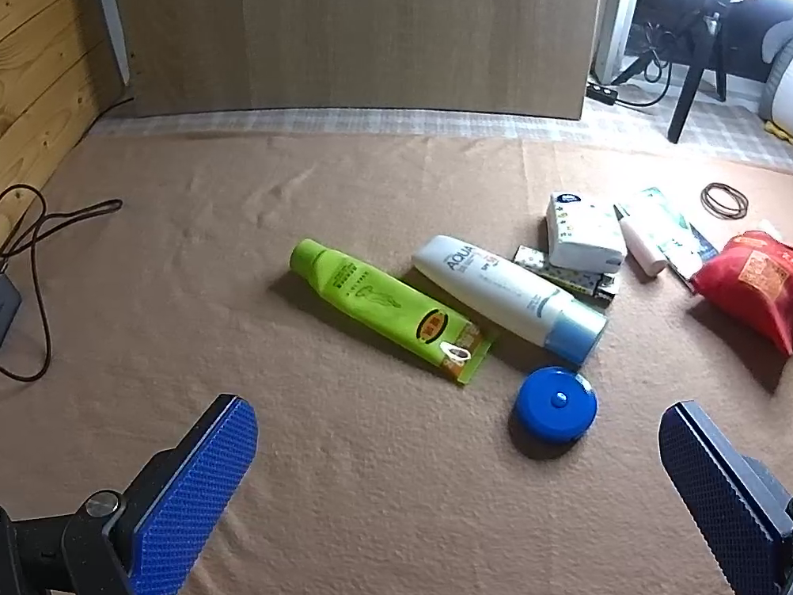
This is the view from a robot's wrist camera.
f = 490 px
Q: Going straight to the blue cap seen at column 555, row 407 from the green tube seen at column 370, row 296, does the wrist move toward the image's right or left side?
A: right
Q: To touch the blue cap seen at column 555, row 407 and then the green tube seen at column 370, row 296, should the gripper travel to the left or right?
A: left
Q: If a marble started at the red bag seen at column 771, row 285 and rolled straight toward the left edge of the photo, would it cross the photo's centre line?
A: yes
